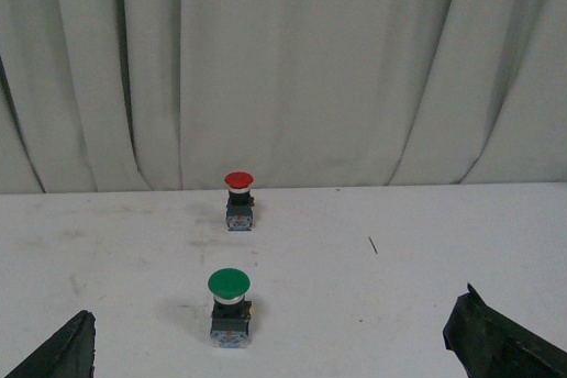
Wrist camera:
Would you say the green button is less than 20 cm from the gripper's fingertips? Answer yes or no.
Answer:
no
